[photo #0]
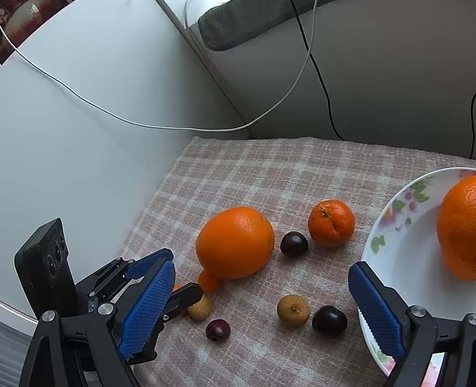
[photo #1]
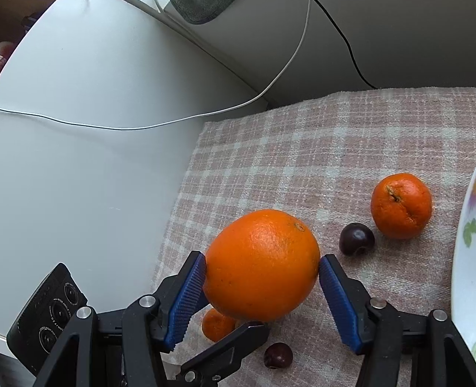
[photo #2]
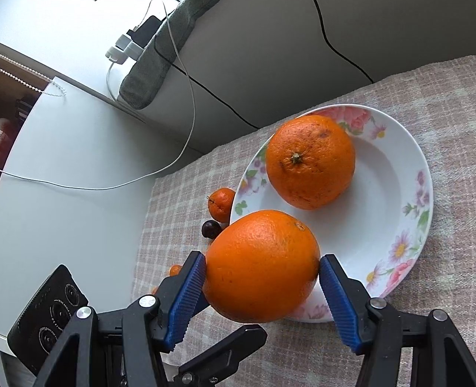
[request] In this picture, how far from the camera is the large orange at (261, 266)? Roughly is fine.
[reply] 107 mm
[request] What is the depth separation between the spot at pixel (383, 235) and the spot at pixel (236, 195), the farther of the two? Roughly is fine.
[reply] 102 mm
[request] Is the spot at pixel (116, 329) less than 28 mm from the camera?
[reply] No
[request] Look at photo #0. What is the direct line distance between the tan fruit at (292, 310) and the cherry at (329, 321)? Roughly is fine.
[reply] 31 mm
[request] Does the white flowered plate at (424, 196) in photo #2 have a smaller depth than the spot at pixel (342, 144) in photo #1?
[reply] Yes
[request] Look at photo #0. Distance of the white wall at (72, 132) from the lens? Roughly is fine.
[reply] 286 mm
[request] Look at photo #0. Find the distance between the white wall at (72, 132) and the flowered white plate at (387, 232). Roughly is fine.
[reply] 425 mm
